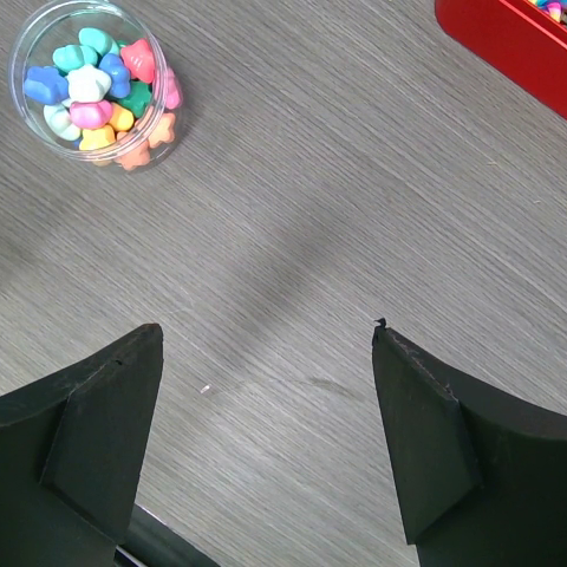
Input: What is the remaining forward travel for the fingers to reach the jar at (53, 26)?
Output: Roughly 188 mm ahead of the tips.
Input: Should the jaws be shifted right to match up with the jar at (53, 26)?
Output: Nope.
